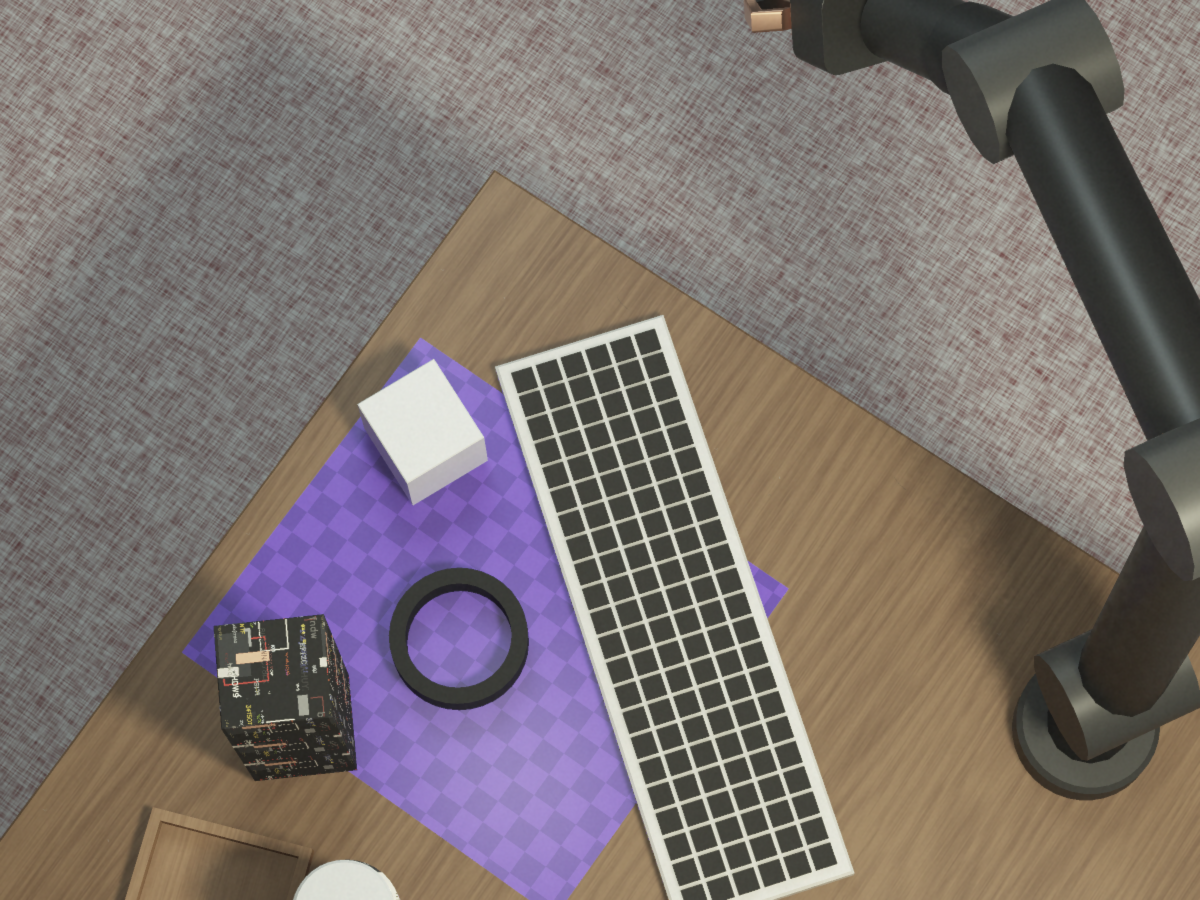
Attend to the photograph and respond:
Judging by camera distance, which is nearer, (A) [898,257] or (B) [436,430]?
(B) [436,430]

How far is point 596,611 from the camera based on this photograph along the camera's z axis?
2.355m

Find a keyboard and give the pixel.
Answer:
(672, 619)

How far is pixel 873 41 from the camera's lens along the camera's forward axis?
2078 millimetres

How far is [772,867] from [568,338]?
42.2 cm

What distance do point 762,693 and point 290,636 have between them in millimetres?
368

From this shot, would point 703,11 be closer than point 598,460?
No

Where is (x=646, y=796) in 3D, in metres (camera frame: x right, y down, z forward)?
(0.033, 0.245, 2.322)

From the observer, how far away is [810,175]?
10.248 feet

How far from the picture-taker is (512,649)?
234.1 cm

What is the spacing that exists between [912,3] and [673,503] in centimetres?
48.0

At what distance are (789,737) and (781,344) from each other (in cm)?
80.9

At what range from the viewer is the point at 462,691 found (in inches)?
91.86

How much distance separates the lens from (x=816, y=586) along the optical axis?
7.796 ft

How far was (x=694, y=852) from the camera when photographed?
231.1cm

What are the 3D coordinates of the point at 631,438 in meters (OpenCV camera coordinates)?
(0.023, -0.008, 2.393)

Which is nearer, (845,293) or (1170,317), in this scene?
(1170,317)

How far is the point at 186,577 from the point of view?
3.024 meters
